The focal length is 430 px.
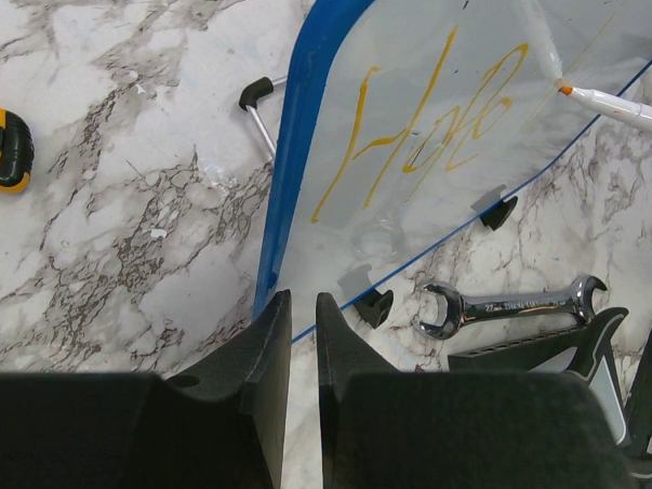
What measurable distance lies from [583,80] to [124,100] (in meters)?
0.236

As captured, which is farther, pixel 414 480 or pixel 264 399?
pixel 264 399

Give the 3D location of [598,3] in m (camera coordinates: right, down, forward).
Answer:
(0.082, -0.072, 0.127)

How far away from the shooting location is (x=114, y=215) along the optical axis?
0.229 metres

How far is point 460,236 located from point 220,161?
19.3 centimetres

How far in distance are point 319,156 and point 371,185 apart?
0.122 ft

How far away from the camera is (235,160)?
265mm

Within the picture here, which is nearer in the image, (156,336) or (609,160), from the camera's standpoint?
(156,336)

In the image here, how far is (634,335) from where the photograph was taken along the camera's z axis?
41.5cm

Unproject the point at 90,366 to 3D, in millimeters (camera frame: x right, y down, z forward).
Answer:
(-120, 62, 212)

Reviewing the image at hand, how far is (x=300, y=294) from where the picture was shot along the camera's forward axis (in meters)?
0.178

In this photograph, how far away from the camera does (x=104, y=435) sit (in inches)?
1.22

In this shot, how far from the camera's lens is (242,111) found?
0.894ft

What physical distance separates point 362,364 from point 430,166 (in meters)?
0.087

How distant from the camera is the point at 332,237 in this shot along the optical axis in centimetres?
14.4

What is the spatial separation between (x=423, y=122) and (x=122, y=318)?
0.187 metres

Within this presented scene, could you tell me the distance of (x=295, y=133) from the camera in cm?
8.3

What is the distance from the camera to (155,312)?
0.754 ft

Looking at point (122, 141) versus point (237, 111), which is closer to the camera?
point (122, 141)

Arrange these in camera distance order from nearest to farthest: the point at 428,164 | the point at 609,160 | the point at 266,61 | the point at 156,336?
1. the point at 428,164
2. the point at 156,336
3. the point at 266,61
4. the point at 609,160

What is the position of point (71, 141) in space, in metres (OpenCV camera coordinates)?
(-0.137, -0.056, 0.226)

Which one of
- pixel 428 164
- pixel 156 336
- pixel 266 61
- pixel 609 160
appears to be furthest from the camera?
pixel 609 160
